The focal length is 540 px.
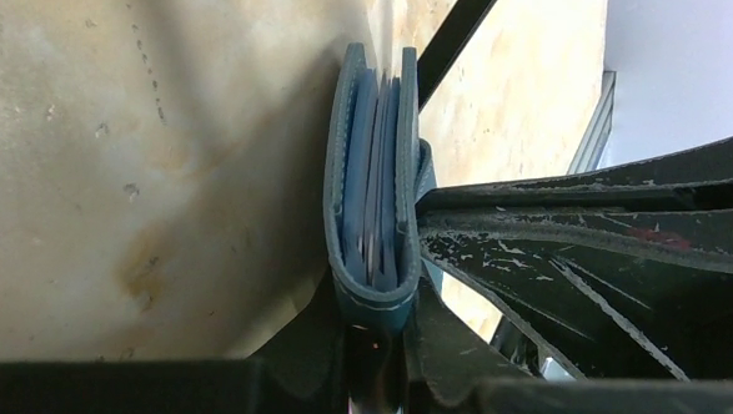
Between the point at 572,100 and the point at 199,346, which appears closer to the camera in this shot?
the point at 199,346

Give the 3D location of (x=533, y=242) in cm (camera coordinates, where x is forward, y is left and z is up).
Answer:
(13.2, -4.1, -0.9)

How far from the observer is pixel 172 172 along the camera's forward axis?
0.343 ft

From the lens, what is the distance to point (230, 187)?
11.8 centimetres

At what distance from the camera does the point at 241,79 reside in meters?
0.116

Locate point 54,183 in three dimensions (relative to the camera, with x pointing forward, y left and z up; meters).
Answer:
(0.085, 0.049, 0.004)

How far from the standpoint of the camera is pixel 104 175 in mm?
92

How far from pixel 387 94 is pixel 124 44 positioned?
2.22 inches

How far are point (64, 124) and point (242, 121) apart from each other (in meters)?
0.039

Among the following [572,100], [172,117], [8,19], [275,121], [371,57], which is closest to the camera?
[8,19]

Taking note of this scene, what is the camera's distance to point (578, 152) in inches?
18.26

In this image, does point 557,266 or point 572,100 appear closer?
point 557,266

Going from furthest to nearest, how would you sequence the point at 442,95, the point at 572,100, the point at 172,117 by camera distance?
the point at 572,100 > the point at 442,95 > the point at 172,117

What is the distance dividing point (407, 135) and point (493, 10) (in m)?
0.154

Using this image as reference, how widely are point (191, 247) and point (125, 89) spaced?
35 mm

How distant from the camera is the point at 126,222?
3.85 inches

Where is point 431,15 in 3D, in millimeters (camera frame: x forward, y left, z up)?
(186, -23, 67)

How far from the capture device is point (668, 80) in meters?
0.573

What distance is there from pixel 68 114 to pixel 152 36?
2.1 cm

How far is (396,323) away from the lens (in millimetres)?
95

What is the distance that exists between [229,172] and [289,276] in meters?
0.036

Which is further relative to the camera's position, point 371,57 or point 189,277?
point 371,57

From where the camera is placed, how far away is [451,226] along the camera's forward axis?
0.137 meters
